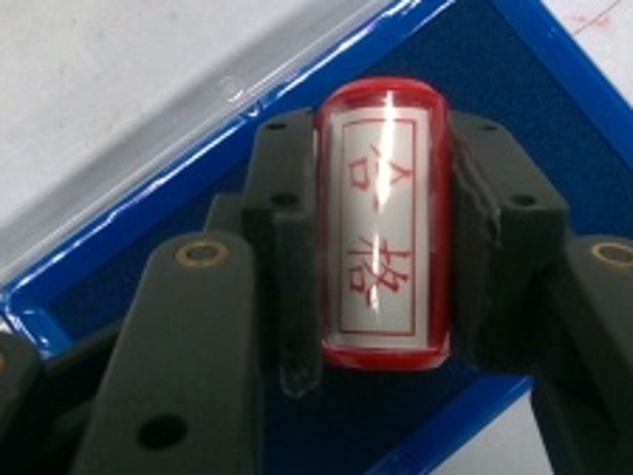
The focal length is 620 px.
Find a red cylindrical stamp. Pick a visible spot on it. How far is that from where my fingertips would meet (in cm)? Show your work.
Where the fingertips would meet: at (360, 197), depth ≈ 10.8 cm
Red cylindrical stamp: at (380, 117), depth ≈ 10.1 cm
Forward = object depth − fingertip depth = 10.1 − 10.8 = -0.7 cm
Right of the fingertips ≈ 0.3 cm
Down from the fingertips ≈ -1.3 cm
Straight-line distance = √(forward² + right² + down²) = √((-0.7)² + 0.3² + (-1.3)²) = 1.5 cm
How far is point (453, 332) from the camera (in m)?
0.101
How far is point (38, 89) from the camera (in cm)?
14.7
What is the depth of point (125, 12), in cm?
15.0
